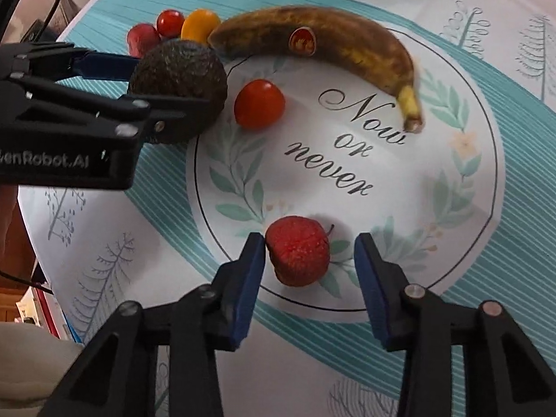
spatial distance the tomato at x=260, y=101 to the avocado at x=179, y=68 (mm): 49
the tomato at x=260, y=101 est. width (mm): 31
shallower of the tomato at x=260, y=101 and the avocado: avocado
